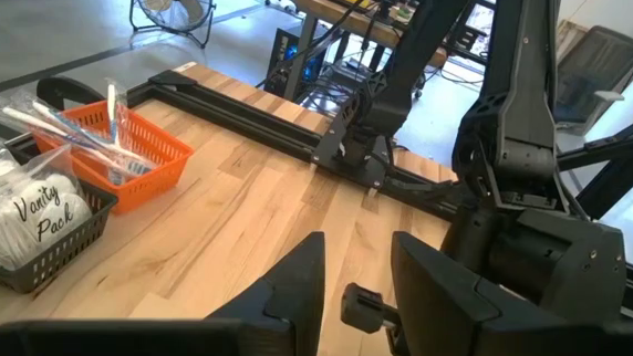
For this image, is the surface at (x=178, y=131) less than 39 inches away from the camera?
Yes
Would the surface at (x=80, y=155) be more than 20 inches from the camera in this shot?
No
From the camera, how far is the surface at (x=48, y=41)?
The distance between the camera and the surface at (x=48, y=41) comes out to 96.1 inches.
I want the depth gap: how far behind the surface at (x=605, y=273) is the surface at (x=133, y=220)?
Compared with the surface at (x=605, y=273), the surface at (x=133, y=220) is farther from the lens by 8.0 inches.
